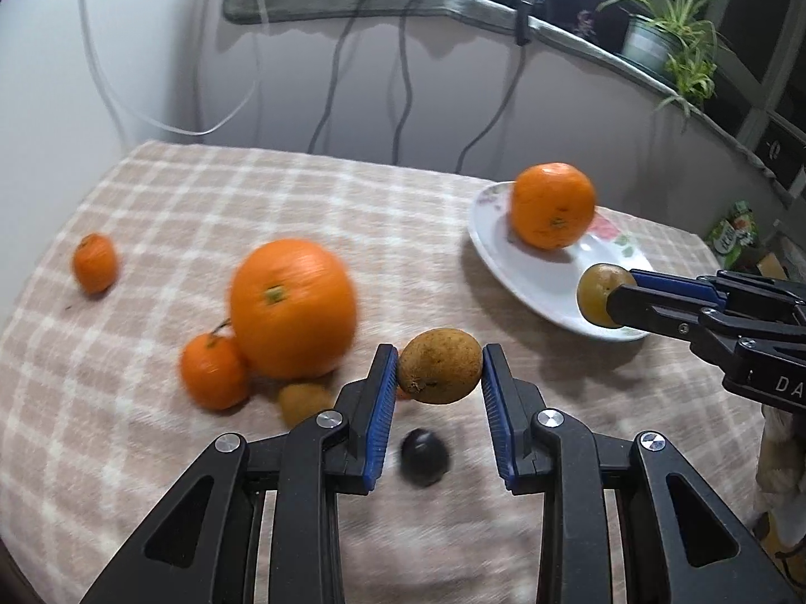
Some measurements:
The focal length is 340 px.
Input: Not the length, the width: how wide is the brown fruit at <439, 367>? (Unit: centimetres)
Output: 2.8 cm, roughly.
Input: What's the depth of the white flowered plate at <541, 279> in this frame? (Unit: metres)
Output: Somewhere near 0.262 m.
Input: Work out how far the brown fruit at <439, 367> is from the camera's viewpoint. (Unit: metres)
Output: 0.106 m from the camera.
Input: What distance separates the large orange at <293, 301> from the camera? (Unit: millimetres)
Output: Looks like 119 mm.
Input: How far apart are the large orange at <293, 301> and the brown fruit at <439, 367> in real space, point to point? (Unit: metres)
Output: Best guess: 0.059 m.
